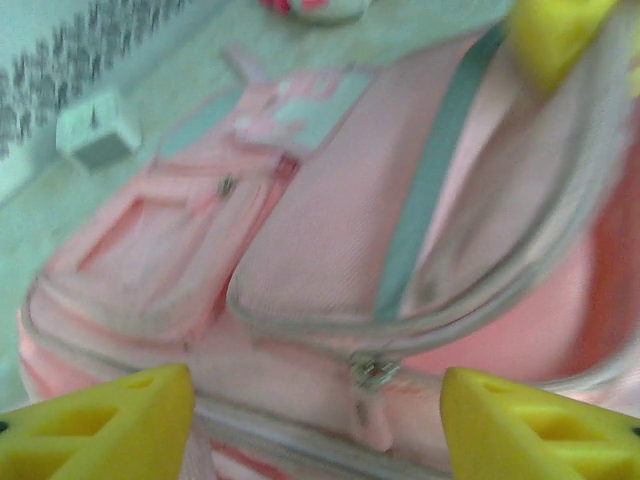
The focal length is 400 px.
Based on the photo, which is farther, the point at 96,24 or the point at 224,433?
the point at 96,24

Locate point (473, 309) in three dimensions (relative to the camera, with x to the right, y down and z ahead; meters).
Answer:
(0.038, 0.016, 0.093)

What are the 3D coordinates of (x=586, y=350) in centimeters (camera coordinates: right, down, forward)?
(8.4, 3.3, 11.9)

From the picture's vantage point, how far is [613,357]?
11.0 centimetres

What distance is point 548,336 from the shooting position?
12.6 cm

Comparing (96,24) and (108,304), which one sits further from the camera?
(96,24)

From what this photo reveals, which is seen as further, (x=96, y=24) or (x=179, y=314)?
(x=96, y=24)

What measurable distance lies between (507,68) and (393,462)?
0.447 feet

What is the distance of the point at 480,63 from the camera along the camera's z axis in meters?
0.133

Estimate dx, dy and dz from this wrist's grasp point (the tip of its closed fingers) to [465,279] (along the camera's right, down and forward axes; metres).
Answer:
(0.036, -0.026, 0.001)

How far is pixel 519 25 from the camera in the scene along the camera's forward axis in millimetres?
113

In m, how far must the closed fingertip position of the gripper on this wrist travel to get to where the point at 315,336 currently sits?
0.036

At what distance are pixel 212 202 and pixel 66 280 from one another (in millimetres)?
112

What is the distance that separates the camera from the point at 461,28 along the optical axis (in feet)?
1.529

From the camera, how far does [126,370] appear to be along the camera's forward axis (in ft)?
0.657

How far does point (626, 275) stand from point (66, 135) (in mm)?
524

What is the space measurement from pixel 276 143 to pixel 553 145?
182 millimetres

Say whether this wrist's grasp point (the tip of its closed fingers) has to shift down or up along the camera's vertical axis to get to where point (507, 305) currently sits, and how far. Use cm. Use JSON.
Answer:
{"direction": "up", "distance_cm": 2.0}

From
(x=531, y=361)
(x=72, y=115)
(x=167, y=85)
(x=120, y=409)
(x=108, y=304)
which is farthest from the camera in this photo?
(x=167, y=85)

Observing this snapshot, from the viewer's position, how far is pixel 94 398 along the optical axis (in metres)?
0.073

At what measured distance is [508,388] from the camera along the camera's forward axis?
7.9cm

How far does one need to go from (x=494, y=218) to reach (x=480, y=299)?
22mm

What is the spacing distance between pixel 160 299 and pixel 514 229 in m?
0.172

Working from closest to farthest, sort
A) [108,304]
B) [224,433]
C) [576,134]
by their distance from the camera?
[576,134] < [224,433] < [108,304]

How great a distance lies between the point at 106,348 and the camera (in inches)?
8.41

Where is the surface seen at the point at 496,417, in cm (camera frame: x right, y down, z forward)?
(3.2, 3.0, 6.8)

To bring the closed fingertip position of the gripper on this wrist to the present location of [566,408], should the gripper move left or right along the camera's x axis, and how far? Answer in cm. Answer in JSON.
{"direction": "right", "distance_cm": 4.5}
